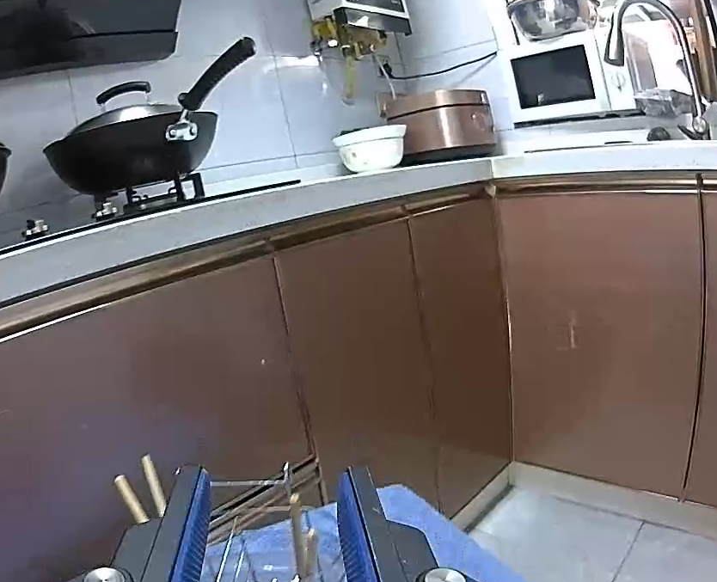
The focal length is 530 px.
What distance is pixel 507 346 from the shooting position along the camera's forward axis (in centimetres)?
116.1

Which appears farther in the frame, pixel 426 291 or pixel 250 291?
pixel 426 291

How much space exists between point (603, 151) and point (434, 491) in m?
0.727

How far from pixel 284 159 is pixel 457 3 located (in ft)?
2.701

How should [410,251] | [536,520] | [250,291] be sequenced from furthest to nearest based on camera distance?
[536,520]
[410,251]
[250,291]

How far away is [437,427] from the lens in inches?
38.12

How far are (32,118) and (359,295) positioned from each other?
776 millimetres

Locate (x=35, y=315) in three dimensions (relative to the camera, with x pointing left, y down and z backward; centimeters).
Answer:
(31.6, 1.9, -45.2)

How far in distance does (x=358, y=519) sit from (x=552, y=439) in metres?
1.174

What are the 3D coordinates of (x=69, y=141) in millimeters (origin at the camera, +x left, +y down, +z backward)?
(451, -252, -734)

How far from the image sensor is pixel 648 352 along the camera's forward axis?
0.933m

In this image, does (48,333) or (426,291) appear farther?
(426,291)

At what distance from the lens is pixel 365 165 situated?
1397mm

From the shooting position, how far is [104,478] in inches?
19.83

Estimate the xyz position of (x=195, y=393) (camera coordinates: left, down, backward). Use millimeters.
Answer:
(190, 119, -592)

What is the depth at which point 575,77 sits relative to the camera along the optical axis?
4.445 ft

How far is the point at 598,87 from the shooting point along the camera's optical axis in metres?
1.302

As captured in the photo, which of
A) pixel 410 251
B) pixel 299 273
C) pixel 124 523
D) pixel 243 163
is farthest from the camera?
pixel 243 163

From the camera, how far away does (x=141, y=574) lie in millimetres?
72

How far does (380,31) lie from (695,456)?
1.496m

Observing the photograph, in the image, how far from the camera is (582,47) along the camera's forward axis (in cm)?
130.3

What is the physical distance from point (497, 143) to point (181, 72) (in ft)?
3.144

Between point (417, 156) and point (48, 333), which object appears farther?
point (417, 156)
